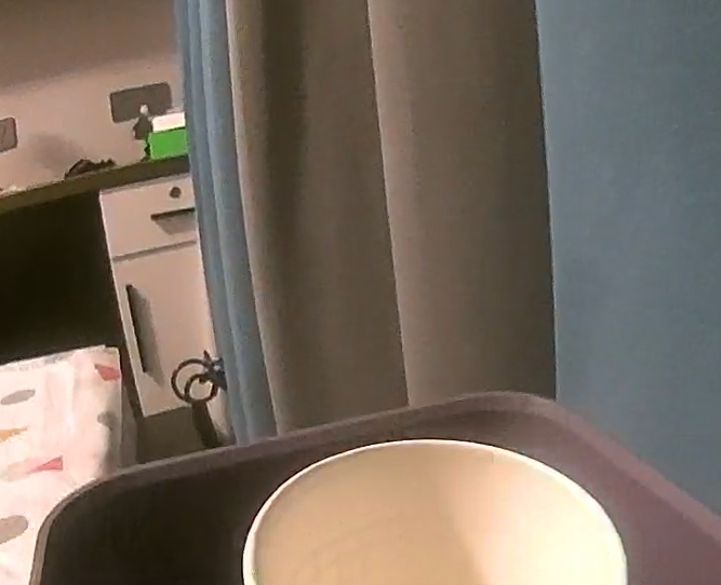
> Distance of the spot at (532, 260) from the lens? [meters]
0.303 meters.
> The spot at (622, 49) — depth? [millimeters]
209 millimeters.
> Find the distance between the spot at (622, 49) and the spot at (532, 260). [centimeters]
11.9 centimeters.
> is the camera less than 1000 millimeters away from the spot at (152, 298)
No.
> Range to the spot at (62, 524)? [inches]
9.3 inches.
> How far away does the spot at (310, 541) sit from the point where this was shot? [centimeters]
12.6 centimeters.
